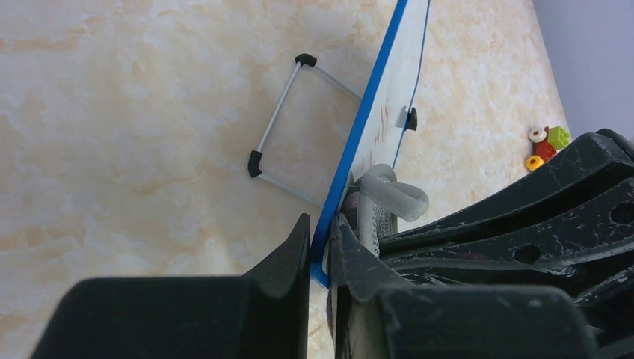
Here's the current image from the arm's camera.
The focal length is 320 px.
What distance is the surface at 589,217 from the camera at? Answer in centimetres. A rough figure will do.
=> Approx. 12 centimetres.
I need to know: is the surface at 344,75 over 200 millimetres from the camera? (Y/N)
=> Y.
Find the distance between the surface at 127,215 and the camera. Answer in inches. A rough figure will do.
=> Approx. 10 inches.
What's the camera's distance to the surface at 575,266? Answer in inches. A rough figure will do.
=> Approx. 5 inches.
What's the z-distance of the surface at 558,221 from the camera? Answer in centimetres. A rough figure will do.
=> Approx. 12 centimetres.
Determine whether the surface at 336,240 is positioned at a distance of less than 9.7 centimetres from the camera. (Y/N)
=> N.
